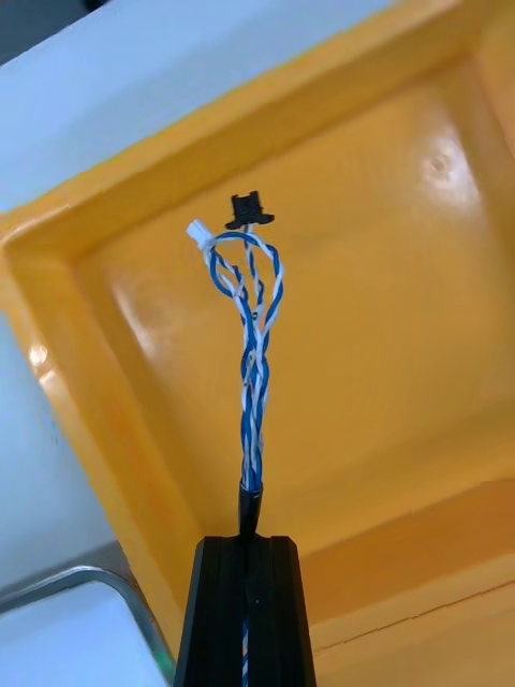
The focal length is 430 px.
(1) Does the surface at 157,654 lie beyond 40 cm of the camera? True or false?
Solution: False.
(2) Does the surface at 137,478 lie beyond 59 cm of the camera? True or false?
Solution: False.
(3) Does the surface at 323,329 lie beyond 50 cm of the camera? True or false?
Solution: False.
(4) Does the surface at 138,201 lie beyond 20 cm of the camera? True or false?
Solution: True.
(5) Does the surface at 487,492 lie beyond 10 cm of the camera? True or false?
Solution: True.
